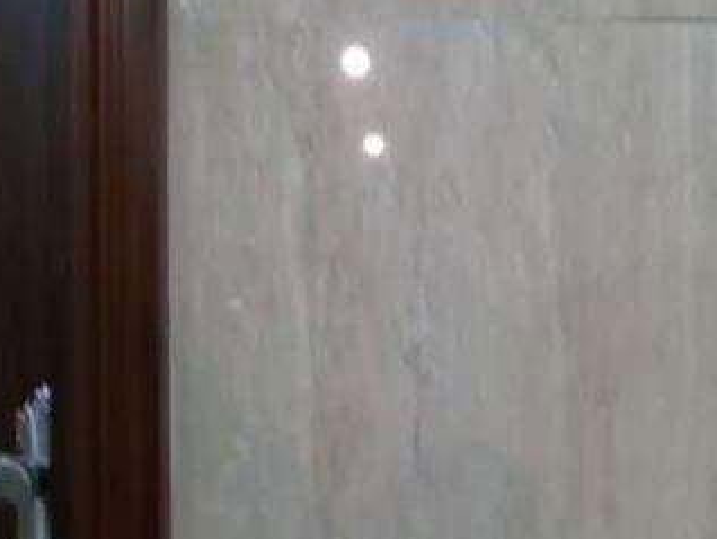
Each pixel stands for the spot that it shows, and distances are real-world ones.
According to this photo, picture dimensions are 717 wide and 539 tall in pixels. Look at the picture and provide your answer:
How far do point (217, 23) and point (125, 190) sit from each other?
0.317 ft

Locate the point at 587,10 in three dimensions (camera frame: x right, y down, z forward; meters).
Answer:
(0.146, -0.123, 0.459)

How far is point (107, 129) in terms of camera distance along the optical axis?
45.4 cm

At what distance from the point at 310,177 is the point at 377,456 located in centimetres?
13.5

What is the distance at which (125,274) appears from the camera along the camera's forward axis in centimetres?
44.4

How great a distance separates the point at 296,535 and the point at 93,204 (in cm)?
18.9

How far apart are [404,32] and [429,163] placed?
0.208ft

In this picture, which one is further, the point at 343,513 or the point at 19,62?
the point at 19,62

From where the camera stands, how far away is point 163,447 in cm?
43.5

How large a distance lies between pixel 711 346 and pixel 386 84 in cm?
23.7

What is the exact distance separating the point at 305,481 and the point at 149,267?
0.131m

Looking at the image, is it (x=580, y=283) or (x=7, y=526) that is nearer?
(x=580, y=283)

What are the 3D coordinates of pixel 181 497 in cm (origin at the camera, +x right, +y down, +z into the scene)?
(-10.5, 10.3, 44.8)

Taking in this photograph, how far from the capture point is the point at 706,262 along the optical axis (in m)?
0.440

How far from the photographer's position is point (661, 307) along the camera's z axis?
0.439 m

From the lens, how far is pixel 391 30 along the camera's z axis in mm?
466

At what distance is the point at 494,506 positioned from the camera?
43.6cm

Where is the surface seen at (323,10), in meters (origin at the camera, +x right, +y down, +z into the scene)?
(-0.019, -0.120, 0.470)

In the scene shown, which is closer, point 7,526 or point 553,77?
point 553,77

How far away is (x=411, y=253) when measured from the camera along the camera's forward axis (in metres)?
0.453

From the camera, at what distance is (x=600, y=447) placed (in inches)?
17.10
